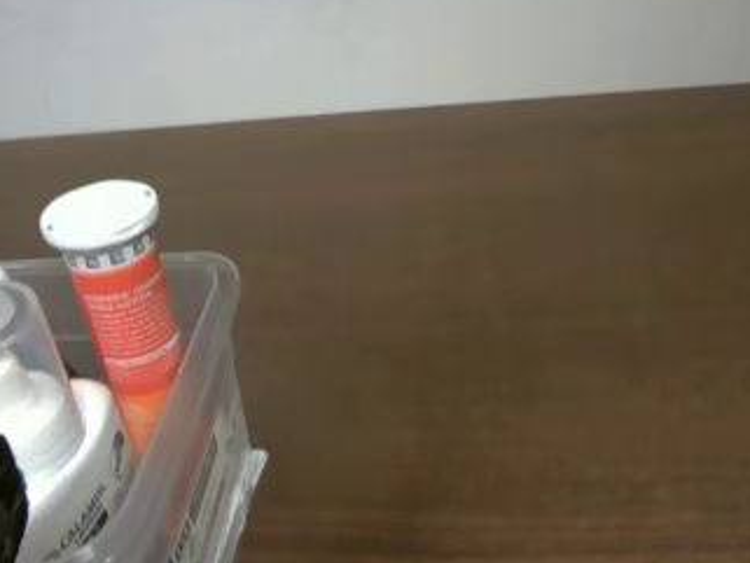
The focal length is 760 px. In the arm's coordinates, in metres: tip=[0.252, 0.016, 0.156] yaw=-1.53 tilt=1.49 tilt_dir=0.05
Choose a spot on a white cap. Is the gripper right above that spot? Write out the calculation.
White cap: at (96, 216)
Going straight down, the gripper lands: below the image
Gap right in the image ≈ -0.090 m
Gap up in the image ≈ 0.129 m
Image right, in the arm's axes = (cos(yaw), sin(yaw)) = (cos(-1.53), sin(-1.53)) = (0.041, -0.999)
Image up, in the arm's axes = (-sin(yaw), cos(yaw)) = (0.999, 0.041)
Move = gap right × image right + gap up × image up = -0.090 × (0.041, -0.999) + 0.129 × (0.999, 0.041) = (0.125, 0.095) m
New position = tip + move = (0.252, 0.016) + (0.125, 0.095) = (0.377, 0.111) m
Length of the move = √(0.125² + 0.095²) = 0.157 m
Lined up (within 0.02 m)? 0.157 ≥ 0.02, so no
